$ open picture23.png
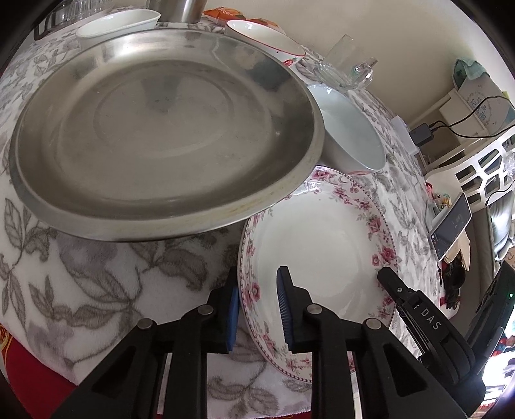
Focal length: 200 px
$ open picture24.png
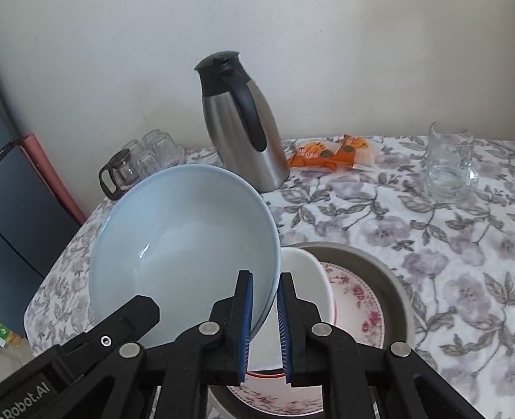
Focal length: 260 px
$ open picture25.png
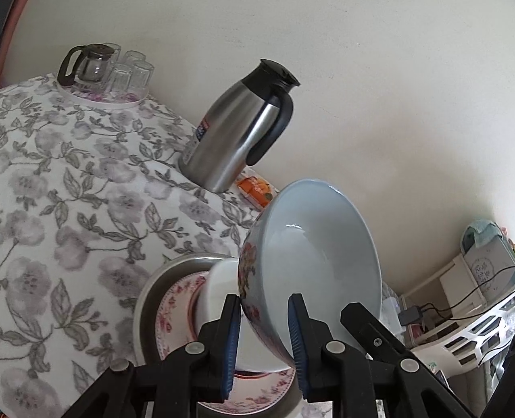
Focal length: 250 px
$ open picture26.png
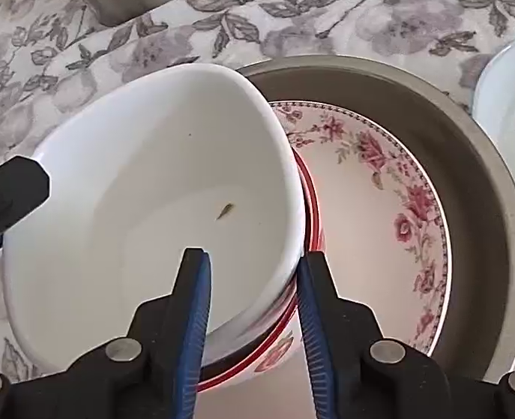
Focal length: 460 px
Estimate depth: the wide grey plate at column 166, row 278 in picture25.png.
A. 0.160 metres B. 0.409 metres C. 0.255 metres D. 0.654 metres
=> C.
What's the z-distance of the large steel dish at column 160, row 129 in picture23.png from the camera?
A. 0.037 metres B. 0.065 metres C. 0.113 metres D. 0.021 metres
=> C.
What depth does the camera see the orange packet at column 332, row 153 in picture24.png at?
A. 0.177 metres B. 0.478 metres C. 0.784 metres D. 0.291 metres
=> B.
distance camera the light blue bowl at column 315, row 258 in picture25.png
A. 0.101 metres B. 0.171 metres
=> B.
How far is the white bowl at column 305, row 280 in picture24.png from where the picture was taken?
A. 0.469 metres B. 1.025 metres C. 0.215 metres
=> C.
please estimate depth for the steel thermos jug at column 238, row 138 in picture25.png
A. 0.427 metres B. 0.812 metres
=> A.
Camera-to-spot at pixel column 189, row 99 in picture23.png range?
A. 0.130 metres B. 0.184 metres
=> A.
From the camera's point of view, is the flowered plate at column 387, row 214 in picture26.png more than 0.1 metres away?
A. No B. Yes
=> B.
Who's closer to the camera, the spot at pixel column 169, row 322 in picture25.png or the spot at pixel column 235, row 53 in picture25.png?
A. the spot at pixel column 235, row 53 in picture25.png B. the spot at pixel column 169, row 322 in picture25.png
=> B.
